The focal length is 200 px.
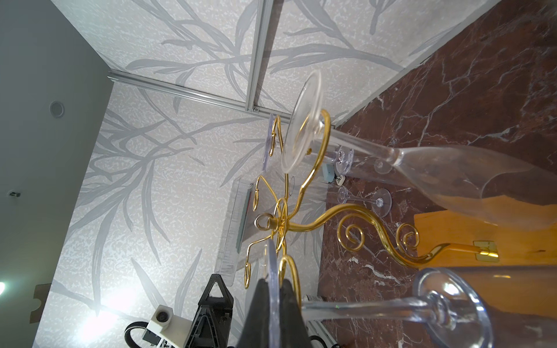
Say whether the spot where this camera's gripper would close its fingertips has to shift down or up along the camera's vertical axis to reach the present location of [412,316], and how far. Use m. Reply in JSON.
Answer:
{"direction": "down", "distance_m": 0.037}

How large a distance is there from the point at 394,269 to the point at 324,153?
1.474 feet

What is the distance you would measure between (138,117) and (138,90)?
0.110 meters

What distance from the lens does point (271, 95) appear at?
77.1 cm

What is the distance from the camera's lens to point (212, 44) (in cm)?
57.8

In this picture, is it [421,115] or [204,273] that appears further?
[204,273]

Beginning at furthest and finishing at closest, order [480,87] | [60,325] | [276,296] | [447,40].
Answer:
[60,325], [447,40], [480,87], [276,296]

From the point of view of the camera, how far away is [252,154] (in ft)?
2.823

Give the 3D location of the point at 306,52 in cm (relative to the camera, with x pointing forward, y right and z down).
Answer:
(54.9, 10.0, -32.3)

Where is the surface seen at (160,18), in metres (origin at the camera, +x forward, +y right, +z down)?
(0.520, -0.294, -0.392)

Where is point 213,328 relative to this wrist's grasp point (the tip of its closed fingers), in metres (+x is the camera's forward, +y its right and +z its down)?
(0.233, -0.096, 0.190)

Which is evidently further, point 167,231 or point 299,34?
point 167,231

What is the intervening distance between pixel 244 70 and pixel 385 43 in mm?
416

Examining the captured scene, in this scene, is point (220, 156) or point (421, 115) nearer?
point (421, 115)

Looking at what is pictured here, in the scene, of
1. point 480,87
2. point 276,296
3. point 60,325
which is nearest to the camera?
point 276,296

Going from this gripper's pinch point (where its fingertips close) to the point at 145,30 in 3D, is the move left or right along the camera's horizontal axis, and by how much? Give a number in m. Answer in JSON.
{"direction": "left", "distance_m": 0.363}

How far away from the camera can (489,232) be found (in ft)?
0.893

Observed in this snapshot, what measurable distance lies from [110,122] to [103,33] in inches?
11.67

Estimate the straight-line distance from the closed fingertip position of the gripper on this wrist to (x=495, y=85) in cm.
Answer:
46.0

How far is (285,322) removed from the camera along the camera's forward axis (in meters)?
0.067

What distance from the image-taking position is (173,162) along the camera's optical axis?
2.610 feet

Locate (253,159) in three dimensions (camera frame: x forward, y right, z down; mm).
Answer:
(858, -77, -64)

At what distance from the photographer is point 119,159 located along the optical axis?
2.492 ft

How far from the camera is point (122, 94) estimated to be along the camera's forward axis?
794mm

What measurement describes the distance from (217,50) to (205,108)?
294 millimetres

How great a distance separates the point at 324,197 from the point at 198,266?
1.933 feet

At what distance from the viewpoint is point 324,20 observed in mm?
456
